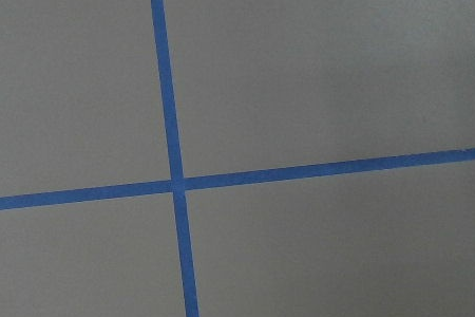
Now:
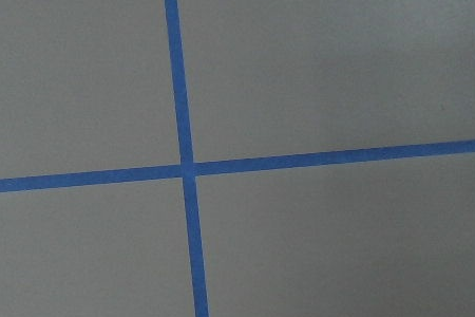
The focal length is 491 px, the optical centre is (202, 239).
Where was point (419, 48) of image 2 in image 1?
[400, 62]
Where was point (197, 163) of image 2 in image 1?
[187, 178]
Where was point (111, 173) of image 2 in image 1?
[104, 190]
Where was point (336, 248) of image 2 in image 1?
[322, 258]
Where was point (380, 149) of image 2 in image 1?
[364, 161]
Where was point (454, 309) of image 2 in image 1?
[440, 315]
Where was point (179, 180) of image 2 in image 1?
[170, 194]
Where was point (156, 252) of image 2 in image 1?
[148, 264]
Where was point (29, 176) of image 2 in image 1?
[25, 194]
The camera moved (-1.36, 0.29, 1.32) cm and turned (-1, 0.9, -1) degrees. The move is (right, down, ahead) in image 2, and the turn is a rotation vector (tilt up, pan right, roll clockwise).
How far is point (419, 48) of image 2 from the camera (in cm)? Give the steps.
Match in image 1: (400, 62)
Lens distortion: small
With the camera's turn undone = (400, 62) rotated by (1, -0.9, 1) degrees = (395, 57)
Shift in x = 395 - 419 = -24 px
Pixels from centre = 395 - 202 = 193 px
Depth = (focal length * move right - pixels from centre * move ahead) / shift = (491 * (-1.36) - 193 * 1.32) / (-24) = (-667.76 - 254.76) / (-24) = -922.52 / (-24) = 38.4 cm
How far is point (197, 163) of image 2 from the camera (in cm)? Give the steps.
Match in image 1: (187, 178)
Lens distortion: small
With the camera's turn undone = (187, 178) rotated by (1, -0.9, 1) degrees = (180, 169)
Shift in x = 180 - 197 = -17 px
Pixels from centre = 180 - 202 = -22 px
Depth = (focal length * move right - pixels from centre * move ahead) / shift = (491 * (-1.36) - (-22) * 1.32) / (-17) = (-667.76 - (-29.04)) / (-17) = -638.72 / (-17) = 37.6 cm
